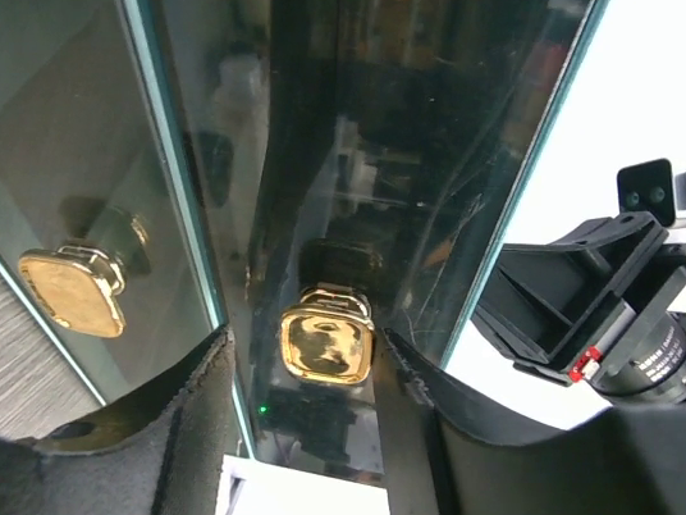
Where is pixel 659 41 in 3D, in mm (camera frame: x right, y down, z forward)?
(307, -209, 505)

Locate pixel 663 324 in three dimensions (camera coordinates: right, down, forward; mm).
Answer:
(167, 35, 268)

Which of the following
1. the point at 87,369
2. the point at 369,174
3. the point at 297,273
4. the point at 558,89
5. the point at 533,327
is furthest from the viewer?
the point at 533,327

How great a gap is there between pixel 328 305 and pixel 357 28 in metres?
0.07

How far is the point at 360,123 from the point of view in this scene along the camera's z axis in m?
0.10

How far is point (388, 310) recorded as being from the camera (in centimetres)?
14.6

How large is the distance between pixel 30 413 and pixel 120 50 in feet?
0.56

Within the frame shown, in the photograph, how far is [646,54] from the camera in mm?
509

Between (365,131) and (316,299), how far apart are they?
0.05 m

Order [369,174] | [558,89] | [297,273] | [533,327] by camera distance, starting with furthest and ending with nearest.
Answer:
[533,327], [297,273], [369,174], [558,89]

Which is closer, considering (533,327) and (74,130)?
(74,130)

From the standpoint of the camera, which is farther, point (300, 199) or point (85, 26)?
point (300, 199)

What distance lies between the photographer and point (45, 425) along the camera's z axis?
0.698 ft

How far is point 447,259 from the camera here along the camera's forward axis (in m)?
0.13

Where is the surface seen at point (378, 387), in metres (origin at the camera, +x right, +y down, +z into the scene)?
(0.009, 0.035, 0.134)

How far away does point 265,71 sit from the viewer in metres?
0.10

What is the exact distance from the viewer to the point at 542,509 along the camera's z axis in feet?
0.17

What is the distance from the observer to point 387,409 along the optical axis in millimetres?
118

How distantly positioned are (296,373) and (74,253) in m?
0.07

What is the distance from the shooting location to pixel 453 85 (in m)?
0.09

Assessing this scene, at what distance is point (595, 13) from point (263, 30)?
0.06 metres

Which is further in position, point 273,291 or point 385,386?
point 273,291

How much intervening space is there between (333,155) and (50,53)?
6.3cm
